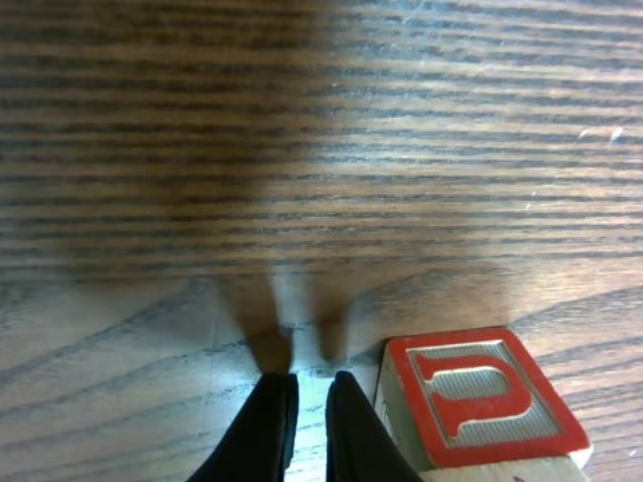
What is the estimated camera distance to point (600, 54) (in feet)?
0.226

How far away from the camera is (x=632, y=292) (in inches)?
4.04

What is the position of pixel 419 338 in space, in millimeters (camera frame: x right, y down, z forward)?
(22, 21, 97)

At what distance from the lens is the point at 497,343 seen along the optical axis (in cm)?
9.7

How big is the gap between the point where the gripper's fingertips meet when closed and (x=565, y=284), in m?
0.064

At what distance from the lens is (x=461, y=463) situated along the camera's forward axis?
73mm

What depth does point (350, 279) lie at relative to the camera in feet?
0.282

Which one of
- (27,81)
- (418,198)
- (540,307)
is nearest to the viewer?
(27,81)

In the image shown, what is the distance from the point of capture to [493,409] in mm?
82

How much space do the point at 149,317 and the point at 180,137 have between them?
0.038 metres

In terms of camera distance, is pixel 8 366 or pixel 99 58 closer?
pixel 99 58

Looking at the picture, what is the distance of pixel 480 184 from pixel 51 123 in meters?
0.070

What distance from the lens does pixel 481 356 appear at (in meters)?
0.093

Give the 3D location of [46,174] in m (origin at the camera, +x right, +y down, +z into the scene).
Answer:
(-0.042, -0.010, 0.064)

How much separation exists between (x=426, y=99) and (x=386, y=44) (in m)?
0.011

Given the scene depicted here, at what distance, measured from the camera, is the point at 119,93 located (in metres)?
0.060

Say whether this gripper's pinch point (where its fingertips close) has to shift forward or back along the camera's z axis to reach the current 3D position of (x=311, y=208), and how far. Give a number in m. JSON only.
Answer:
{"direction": "back", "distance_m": 0.020}

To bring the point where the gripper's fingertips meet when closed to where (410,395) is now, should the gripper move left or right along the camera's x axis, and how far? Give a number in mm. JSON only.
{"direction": "right", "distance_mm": 23}

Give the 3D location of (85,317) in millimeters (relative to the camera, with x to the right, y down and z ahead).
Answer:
(-45, 15, 80)

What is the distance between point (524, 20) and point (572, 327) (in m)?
0.074

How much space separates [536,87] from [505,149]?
0.011 metres

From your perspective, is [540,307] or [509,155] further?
[540,307]

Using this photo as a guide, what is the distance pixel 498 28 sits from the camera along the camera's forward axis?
0.064 metres

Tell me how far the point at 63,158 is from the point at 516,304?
3.65 inches

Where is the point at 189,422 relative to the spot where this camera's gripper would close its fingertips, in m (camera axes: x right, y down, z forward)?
(-0.026, 0.010, 0.008)

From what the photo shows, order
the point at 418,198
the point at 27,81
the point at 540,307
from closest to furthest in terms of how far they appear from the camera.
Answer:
1. the point at 27,81
2. the point at 418,198
3. the point at 540,307

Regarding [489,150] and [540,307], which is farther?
[540,307]
